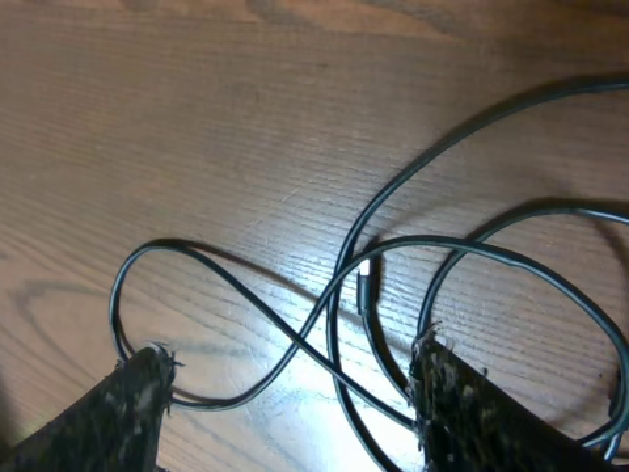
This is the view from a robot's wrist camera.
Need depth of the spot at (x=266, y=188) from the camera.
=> 229 millimeters.
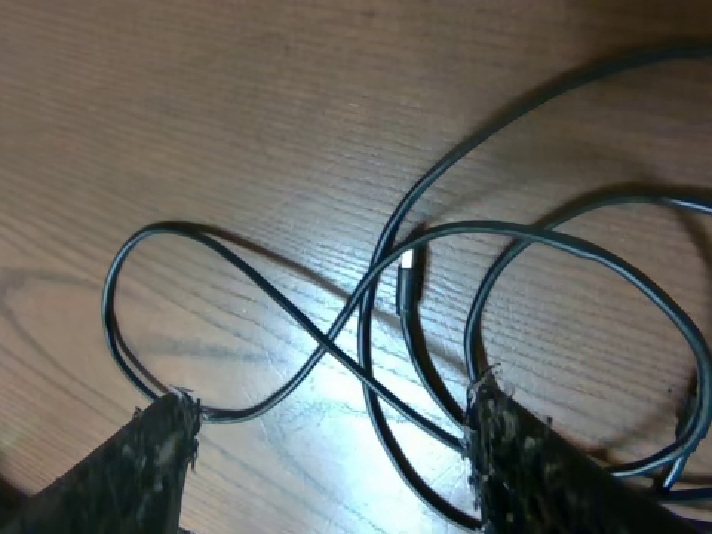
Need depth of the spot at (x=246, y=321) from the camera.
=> 245 millimeters.
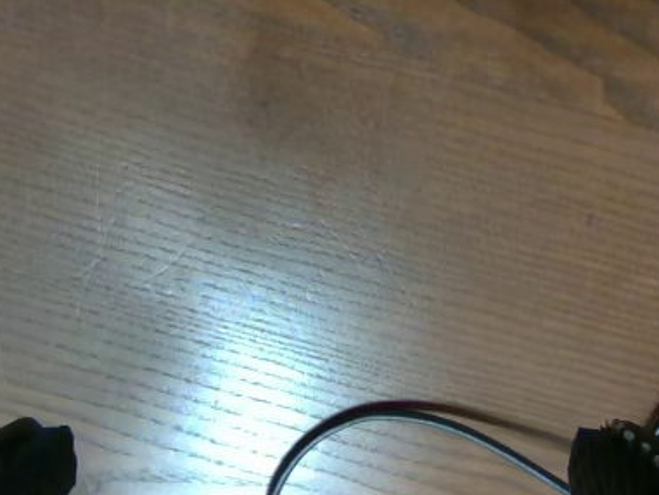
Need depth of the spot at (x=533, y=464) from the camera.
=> 238 millimeters.
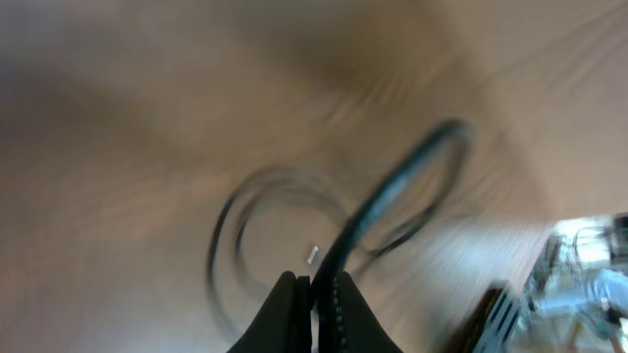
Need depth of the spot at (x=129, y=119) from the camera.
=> 342 millimeters.
